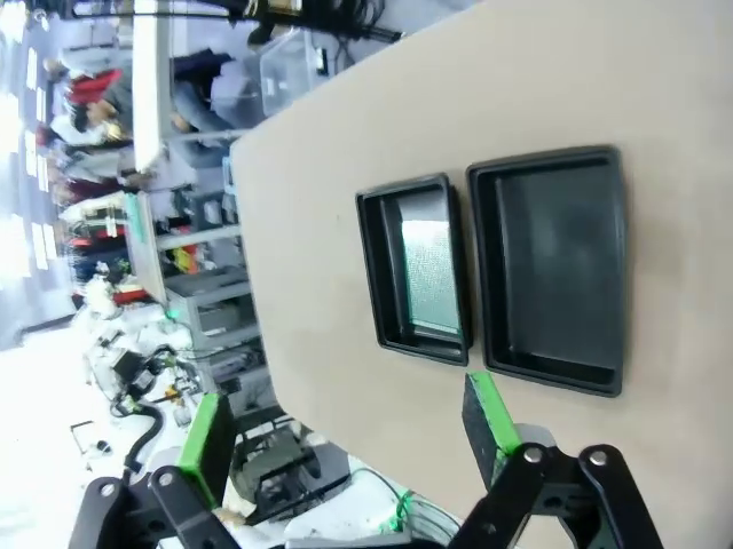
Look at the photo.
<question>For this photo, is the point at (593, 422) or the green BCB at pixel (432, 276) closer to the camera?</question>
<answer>That would be the point at (593, 422).</answer>
